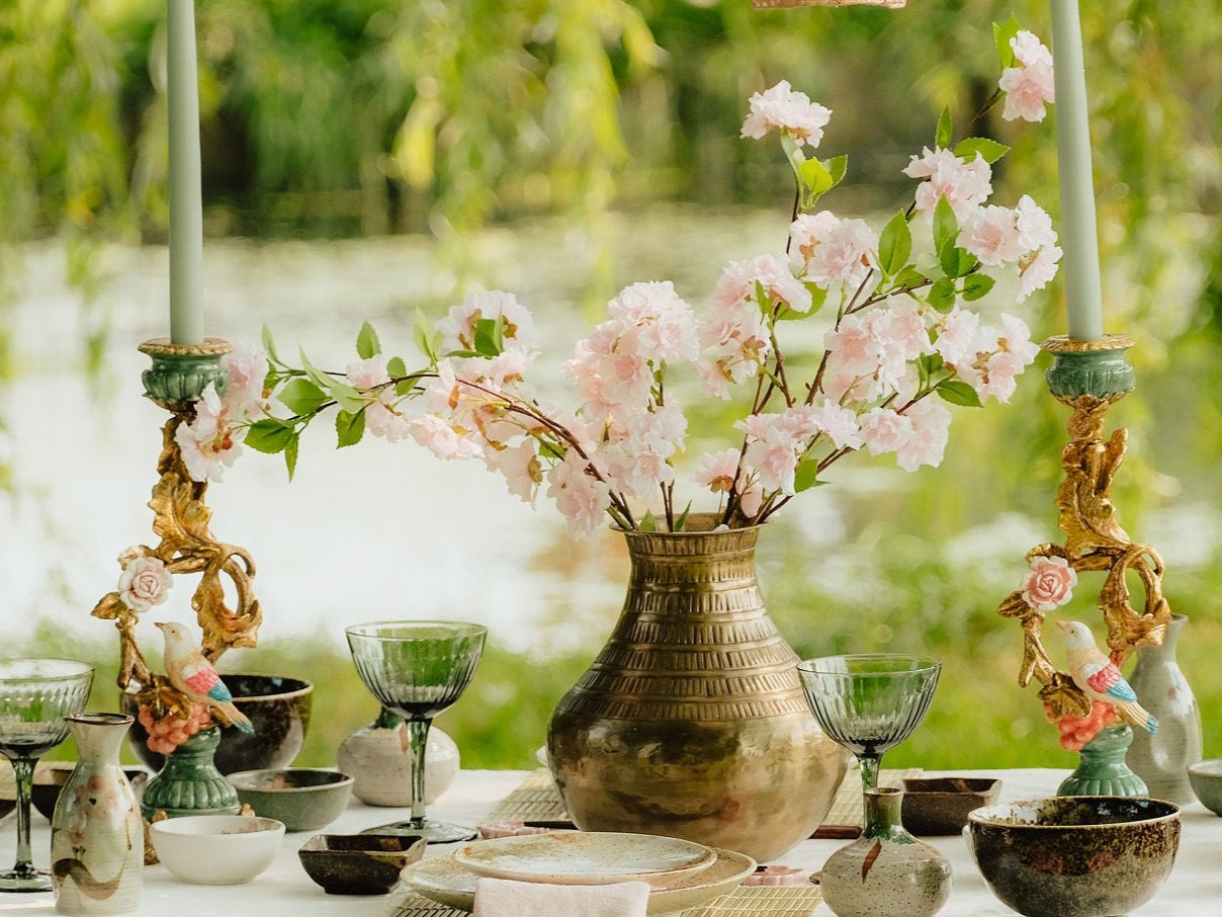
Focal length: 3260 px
Input: Exceeds 0.16 ft in width: the second ornate gold candlestick @ (1077, 555)?
Output: yes
Input: How far back from the lens is the ceramic dinner plate @ (661, 901)? Round it. Answer in a sentence.
Output: Relative to the camera, the ceramic dinner plate @ (661, 901) sits at a depth of 6 ft.
Input: How much length does the ornate gold candlestick @ (170, 562) have? Round it. Answer in a sentence.
Output: The true length of the ornate gold candlestick @ (170, 562), not its pixel size, is 1 ft.
